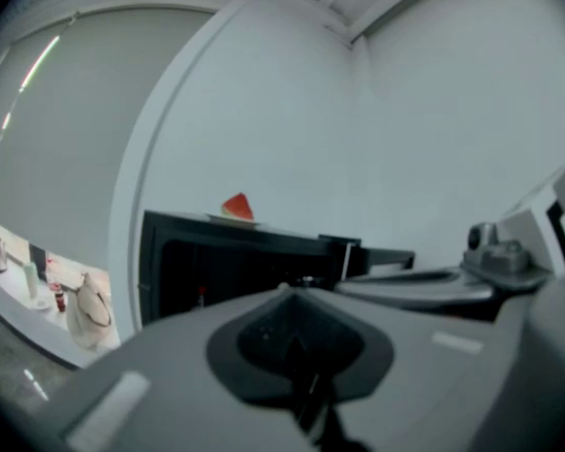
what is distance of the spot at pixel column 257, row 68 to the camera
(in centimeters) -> 54.9 cm.
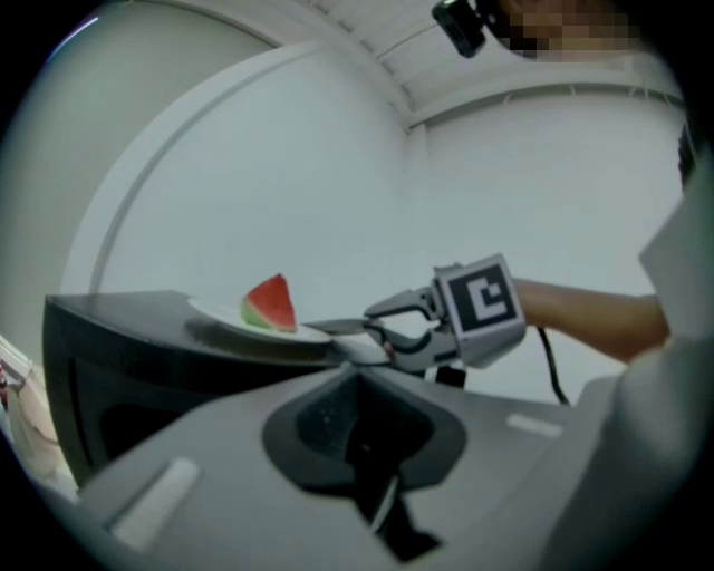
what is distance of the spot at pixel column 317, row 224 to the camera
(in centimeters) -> 52.5 cm.
